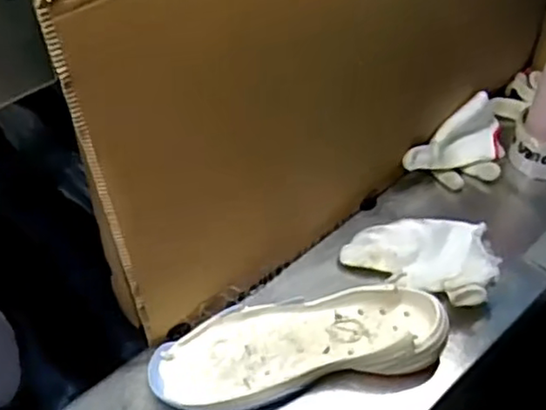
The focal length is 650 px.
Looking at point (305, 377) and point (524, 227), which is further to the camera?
point (524, 227)

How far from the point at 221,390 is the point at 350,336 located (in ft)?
0.454

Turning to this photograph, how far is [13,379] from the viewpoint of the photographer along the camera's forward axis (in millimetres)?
683

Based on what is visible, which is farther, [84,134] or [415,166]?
[415,166]

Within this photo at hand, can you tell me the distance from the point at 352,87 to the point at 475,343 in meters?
0.319

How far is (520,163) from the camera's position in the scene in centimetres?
87.1

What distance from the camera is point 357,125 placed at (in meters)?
0.793

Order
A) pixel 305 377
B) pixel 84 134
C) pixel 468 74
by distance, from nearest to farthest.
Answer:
pixel 84 134 < pixel 305 377 < pixel 468 74

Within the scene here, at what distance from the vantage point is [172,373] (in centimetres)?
61.7

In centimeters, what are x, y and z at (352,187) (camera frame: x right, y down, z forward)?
(9.7, -2.2, 80.4)

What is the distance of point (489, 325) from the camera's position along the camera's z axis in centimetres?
68.7

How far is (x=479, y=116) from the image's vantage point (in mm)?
854

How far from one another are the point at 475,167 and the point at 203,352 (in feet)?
1.438

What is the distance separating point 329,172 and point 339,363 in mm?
260

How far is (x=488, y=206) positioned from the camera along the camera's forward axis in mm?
852

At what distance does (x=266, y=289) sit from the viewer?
0.715m

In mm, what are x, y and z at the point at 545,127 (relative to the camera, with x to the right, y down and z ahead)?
(330, -93, 803)

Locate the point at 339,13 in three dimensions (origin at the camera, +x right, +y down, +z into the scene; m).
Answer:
(0.075, -0.217, 0.745)

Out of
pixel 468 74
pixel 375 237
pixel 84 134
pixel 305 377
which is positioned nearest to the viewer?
pixel 84 134

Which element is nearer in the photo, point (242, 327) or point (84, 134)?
point (84, 134)

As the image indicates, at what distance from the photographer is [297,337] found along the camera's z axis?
25.51 inches

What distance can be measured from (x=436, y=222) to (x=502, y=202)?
203mm

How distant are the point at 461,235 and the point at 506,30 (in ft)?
1.033
